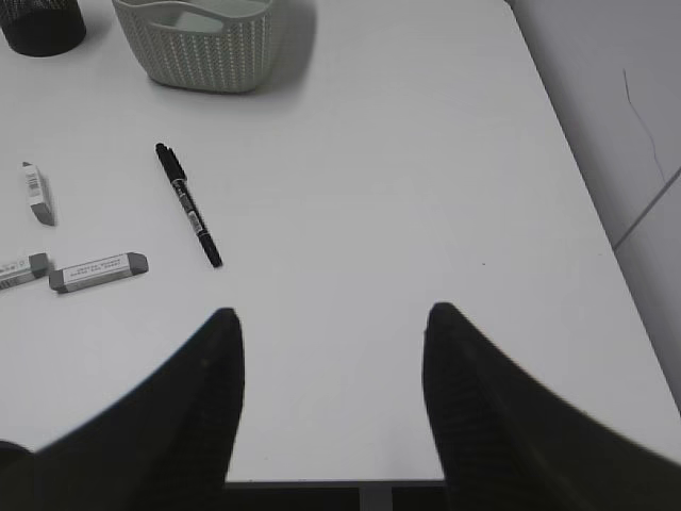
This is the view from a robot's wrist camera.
The camera sees the point at 360,412 at a depth of 33.8 cm.
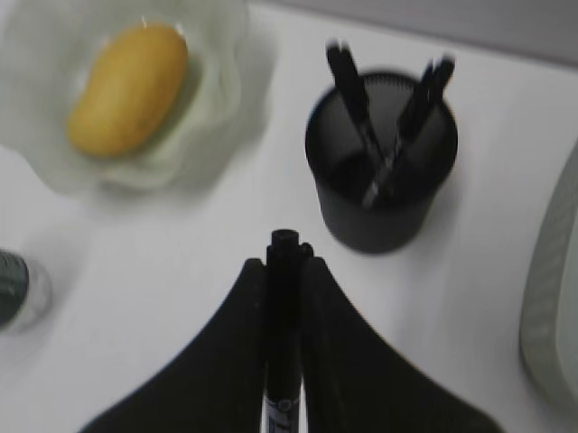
The camera sees the point at 125,48 at a depth of 34.1 cm.
